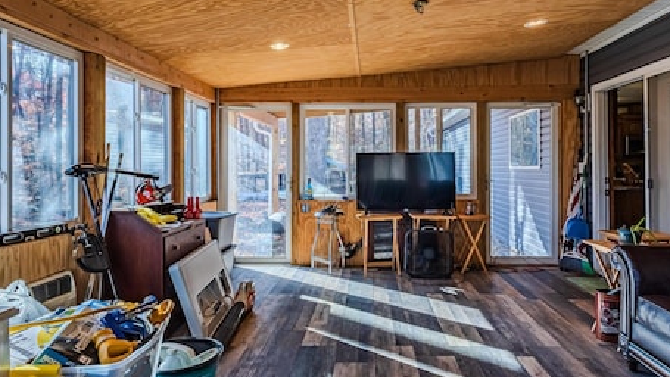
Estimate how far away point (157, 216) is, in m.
3.240
